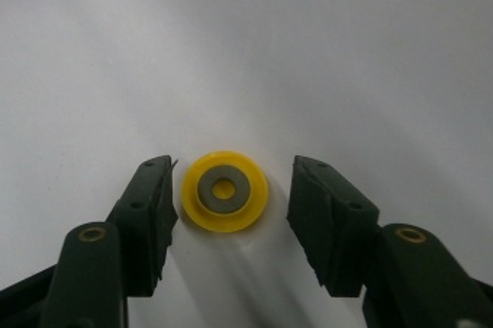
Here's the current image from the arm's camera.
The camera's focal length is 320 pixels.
**Question:** How much jaw opening does the small yellow wheel require? Tell me briefly.
**Answer:** About 3.0cm.

**Question:** How far is the small yellow wheel from me, looking through this camera? Tell me briefly.
**Answer:** 11.4cm from the camera.

